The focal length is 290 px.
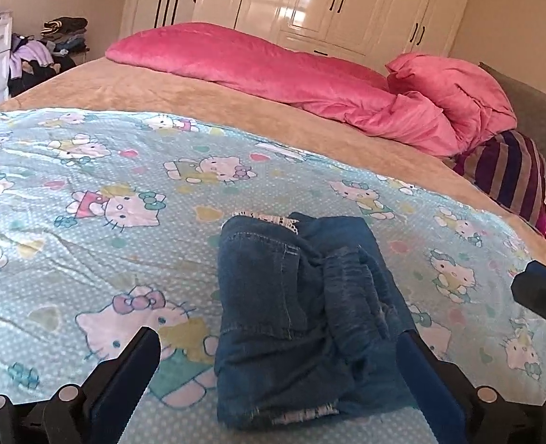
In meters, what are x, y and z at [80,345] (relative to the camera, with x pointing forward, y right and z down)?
(0.173, -0.148, 0.090)

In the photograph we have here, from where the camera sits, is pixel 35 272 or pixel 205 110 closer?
pixel 35 272

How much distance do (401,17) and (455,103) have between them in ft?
6.28

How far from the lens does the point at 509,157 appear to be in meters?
0.76

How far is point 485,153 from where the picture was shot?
32.12 inches

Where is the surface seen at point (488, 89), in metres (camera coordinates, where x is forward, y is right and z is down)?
(0.817, 0.814, -0.537)

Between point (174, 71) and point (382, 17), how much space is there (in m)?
2.12

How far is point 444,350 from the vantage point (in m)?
0.24

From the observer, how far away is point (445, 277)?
1.153 feet

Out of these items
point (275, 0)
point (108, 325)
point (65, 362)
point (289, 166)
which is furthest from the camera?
point (275, 0)

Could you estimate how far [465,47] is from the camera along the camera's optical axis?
1869mm

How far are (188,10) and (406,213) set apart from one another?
10.310 ft

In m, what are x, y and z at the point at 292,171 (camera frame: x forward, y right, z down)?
(0.469, 0.031, -0.082)

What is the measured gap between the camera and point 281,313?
194 mm

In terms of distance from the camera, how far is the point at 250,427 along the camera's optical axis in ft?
0.52

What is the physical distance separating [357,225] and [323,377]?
205 millimetres

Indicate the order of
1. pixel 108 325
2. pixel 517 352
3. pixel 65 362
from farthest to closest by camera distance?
pixel 517 352, pixel 108 325, pixel 65 362

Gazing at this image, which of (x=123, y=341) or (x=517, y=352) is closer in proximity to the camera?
(x=123, y=341)

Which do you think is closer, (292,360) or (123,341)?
(292,360)

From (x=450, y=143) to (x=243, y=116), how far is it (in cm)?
72.8

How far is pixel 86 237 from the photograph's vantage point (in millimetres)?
260

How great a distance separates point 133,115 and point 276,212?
0.38 metres

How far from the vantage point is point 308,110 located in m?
0.83
